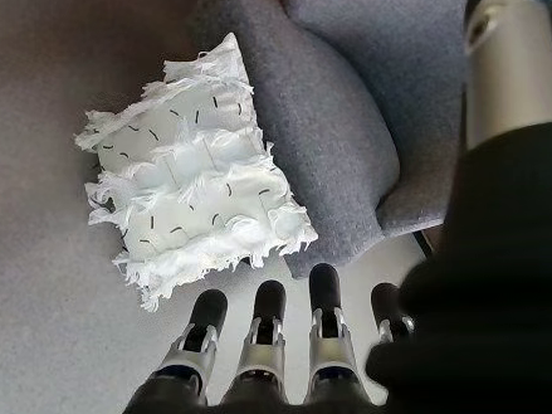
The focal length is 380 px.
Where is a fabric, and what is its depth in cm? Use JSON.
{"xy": [193, 189], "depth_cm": 64.3}
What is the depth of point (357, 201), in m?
0.796
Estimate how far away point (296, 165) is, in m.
0.726
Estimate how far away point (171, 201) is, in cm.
66.3
